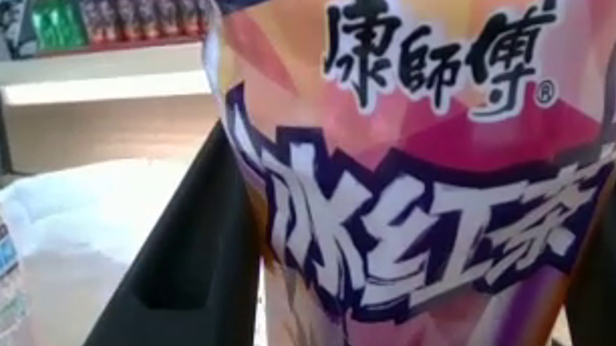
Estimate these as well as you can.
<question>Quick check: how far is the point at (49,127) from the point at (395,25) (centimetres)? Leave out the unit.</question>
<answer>76.6</answer>
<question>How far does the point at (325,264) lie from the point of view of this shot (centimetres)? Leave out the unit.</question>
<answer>8.3</answer>
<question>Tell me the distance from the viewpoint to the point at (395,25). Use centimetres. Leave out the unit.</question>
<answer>6.2</answer>
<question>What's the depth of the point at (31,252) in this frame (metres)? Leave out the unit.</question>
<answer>0.447</answer>
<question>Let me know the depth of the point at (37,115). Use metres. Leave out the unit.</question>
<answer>0.767</answer>
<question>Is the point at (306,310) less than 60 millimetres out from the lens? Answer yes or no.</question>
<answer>No.</answer>
